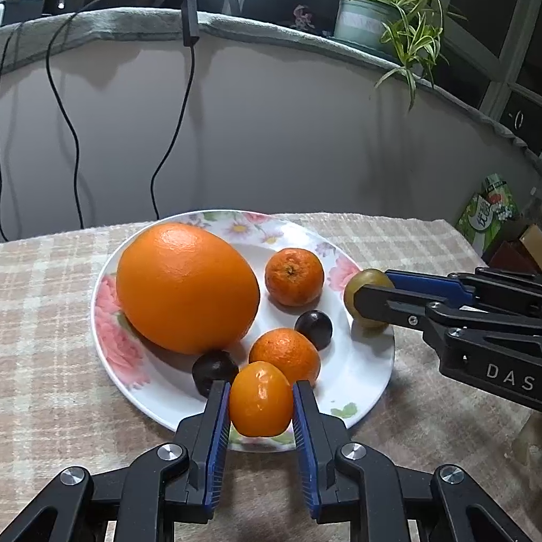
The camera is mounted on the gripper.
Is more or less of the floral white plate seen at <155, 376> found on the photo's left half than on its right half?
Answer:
more
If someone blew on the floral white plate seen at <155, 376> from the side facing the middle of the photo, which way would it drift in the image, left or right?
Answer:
left
